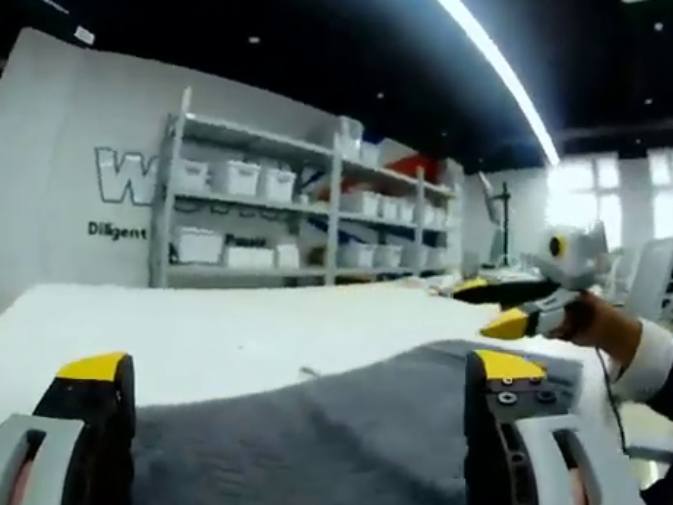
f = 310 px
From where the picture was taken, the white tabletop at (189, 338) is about 513 mm away.
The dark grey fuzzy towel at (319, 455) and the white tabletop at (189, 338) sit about 376 mm from each other.
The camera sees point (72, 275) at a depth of 1804 mm.
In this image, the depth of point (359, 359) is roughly 510 mm.
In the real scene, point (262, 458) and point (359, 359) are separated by 303 mm, point to point.
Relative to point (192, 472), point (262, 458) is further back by 40 mm.
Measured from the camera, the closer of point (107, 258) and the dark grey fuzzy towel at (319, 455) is the dark grey fuzzy towel at (319, 455).
